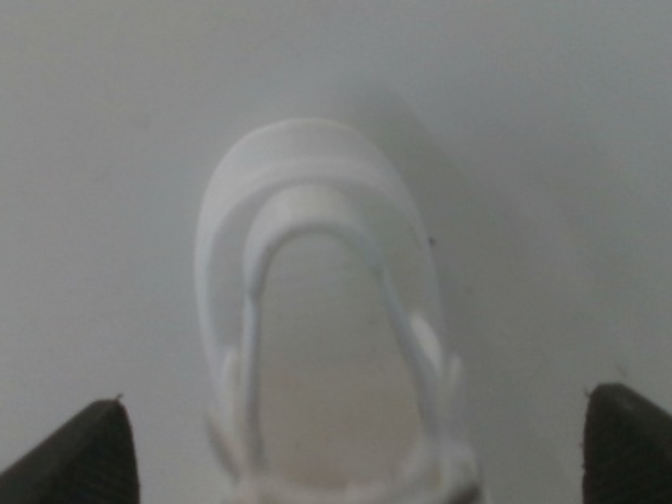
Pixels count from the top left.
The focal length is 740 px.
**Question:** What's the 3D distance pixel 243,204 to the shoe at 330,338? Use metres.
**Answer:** about 0.034 metres

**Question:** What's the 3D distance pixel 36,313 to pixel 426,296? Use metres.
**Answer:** about 0.085 metres

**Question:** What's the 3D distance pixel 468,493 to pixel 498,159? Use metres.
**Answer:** about 0.076 metres

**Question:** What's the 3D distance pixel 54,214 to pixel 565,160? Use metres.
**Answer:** about 0.112 metres

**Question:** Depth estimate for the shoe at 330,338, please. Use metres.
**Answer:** about 0.156 metres

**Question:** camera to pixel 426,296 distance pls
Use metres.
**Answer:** about 0.163 metres

